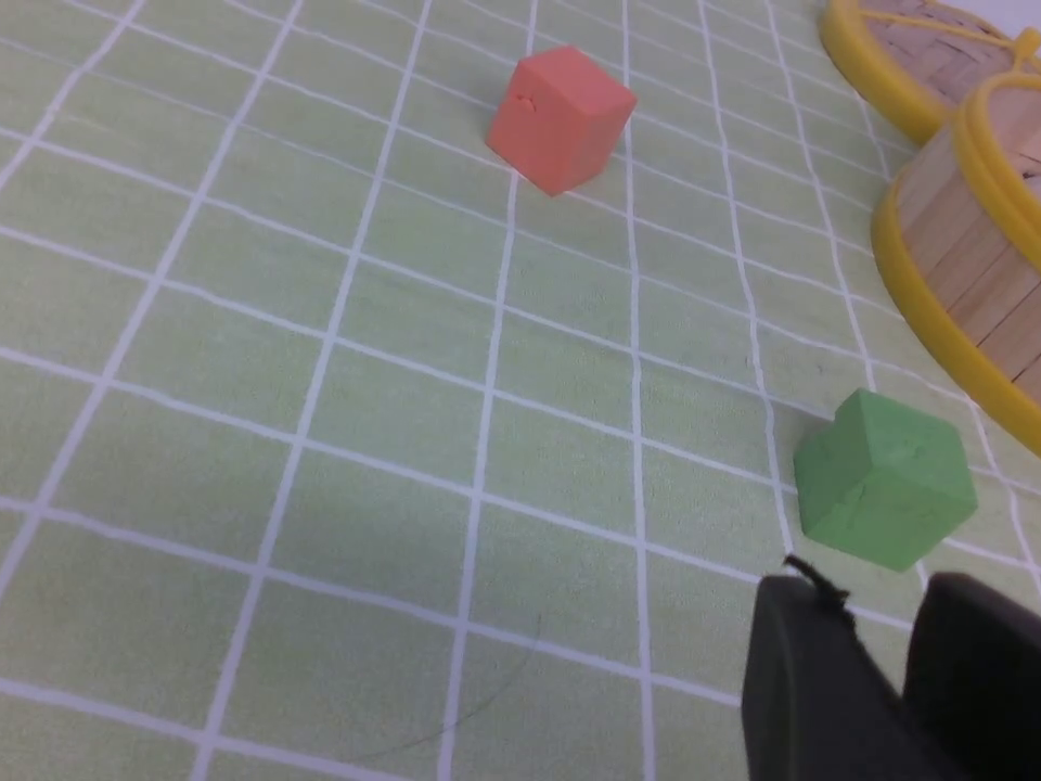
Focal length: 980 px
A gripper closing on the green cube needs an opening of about 5.3 centimetres.
